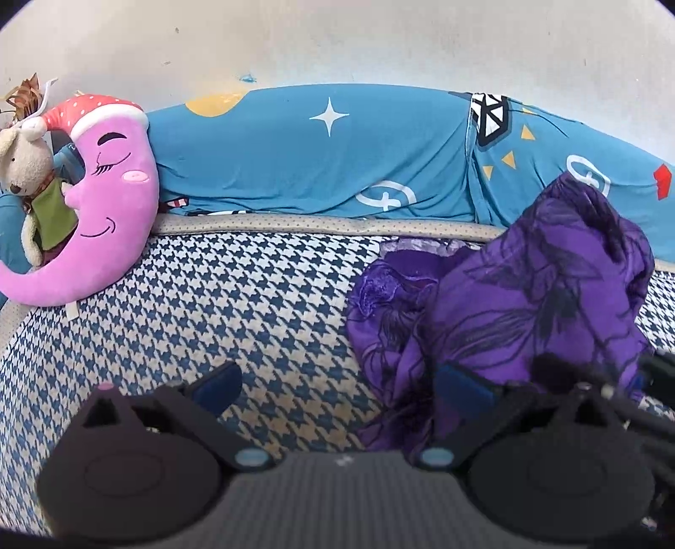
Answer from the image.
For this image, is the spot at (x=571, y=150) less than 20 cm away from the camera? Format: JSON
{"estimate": false}
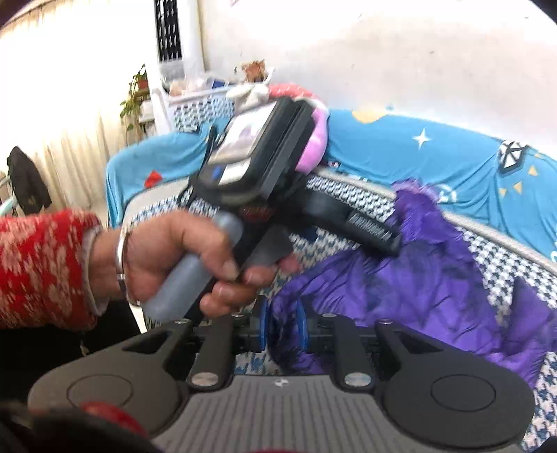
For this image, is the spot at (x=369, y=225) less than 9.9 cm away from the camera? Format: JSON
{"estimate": false}
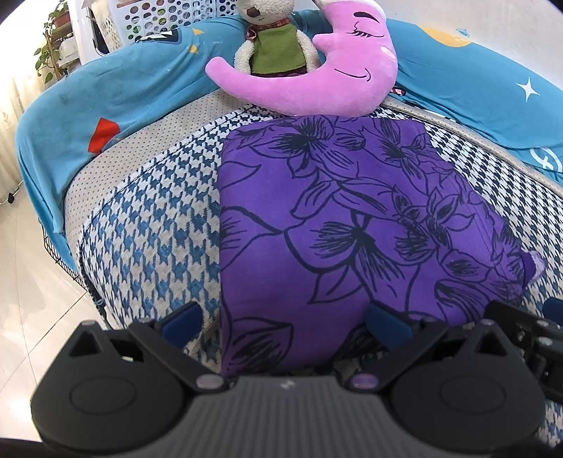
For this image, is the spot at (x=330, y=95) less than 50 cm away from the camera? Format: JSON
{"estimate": true}
